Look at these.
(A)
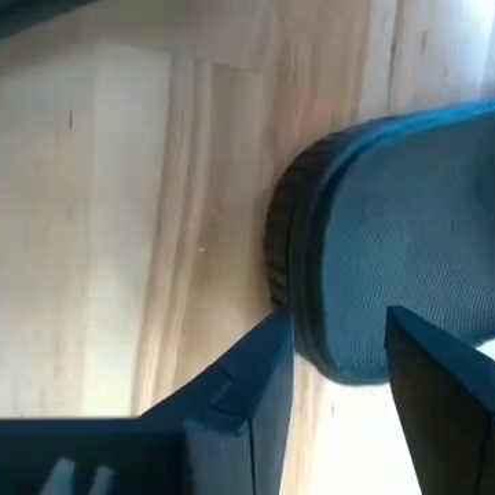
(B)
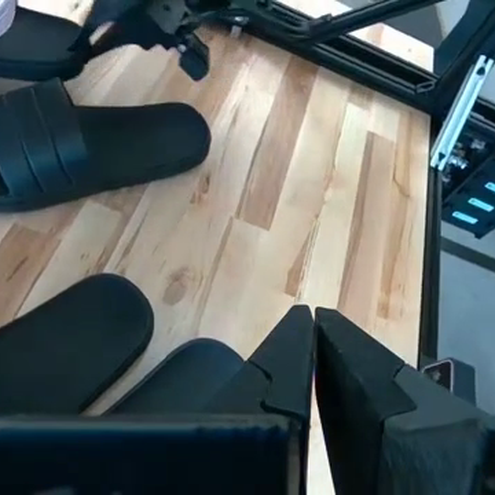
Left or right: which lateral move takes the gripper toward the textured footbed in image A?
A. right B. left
A. right
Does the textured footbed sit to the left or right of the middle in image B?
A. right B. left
B. left
